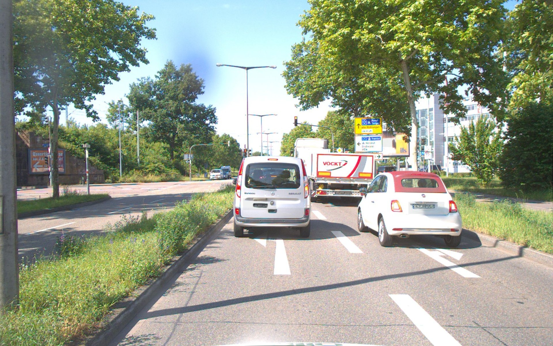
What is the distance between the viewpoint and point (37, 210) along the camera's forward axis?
19.0m

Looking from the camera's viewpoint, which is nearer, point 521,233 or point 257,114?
point 521,233

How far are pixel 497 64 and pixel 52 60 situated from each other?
20.9 m

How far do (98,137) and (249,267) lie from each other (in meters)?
61.2

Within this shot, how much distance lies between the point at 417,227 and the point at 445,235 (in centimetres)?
102

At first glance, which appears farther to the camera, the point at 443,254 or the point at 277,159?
the point at 277,159

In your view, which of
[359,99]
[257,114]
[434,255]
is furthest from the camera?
[257,114]

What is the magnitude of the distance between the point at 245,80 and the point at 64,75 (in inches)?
857

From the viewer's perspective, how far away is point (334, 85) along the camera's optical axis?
33013 millimetres

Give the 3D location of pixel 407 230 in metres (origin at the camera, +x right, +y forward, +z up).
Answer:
(2.44, 8.96, -1.10)

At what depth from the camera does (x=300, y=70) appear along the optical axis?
34.6 meters

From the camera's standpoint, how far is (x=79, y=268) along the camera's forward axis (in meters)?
5.84

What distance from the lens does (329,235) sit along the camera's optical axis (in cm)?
1085

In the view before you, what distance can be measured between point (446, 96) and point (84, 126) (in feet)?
173

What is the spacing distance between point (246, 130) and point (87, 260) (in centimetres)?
3494

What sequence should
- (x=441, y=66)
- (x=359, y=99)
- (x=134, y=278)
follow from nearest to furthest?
1. (x=134, y=278)
2. (x=441, y=66)
3. (x=359, y=99)

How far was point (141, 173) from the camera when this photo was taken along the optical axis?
6364cm

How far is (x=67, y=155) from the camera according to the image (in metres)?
56.3

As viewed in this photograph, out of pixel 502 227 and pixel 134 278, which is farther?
pixel 502 227

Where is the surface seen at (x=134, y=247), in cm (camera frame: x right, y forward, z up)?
(-221, 701, -111)

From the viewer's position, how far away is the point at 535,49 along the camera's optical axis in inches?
398

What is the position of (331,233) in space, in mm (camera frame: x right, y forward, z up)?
(1220, 11130, -1448)

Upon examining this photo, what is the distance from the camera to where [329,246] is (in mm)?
9107
